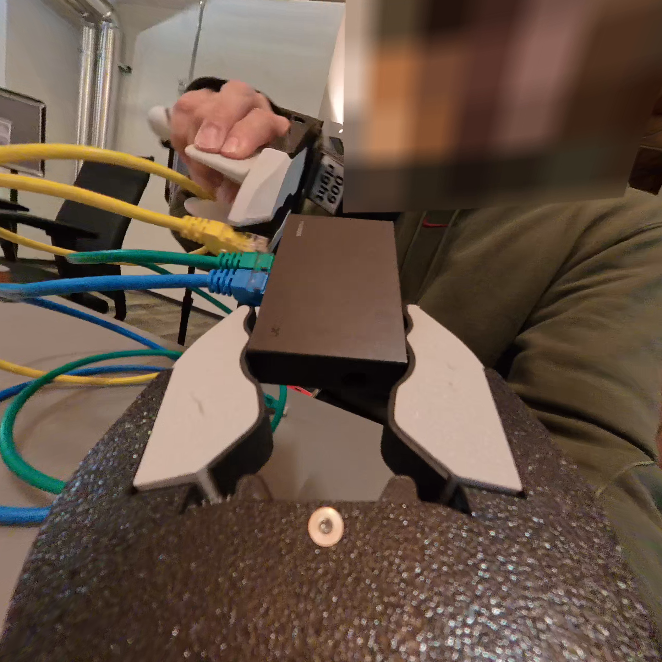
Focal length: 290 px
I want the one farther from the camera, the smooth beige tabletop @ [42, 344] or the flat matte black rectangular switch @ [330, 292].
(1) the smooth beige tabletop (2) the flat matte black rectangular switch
1
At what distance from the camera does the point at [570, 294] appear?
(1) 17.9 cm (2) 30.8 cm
2
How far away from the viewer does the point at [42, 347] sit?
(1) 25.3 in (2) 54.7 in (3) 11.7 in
3
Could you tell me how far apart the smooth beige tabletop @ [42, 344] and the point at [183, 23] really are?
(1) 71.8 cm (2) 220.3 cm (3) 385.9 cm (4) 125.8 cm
3
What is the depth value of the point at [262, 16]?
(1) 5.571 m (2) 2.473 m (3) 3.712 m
2
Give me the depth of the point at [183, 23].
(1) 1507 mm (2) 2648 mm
2
